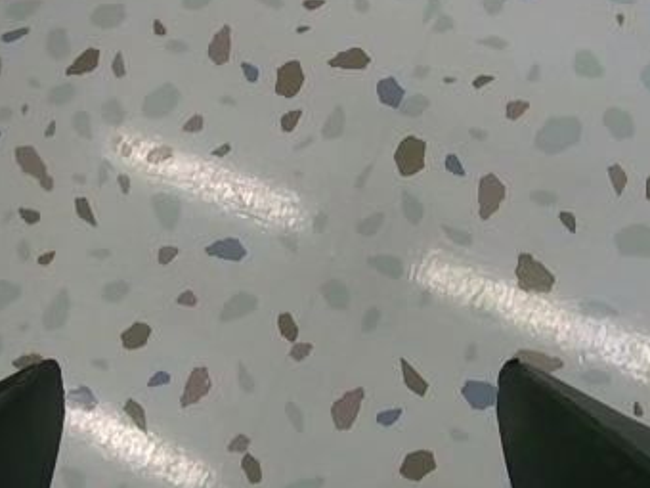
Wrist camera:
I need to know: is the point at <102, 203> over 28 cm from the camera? yes
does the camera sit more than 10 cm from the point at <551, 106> yes
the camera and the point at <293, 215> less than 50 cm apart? yes
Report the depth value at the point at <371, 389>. 33.6 cm
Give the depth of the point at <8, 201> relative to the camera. 38.2 cm
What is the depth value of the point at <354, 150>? 35.9 cm
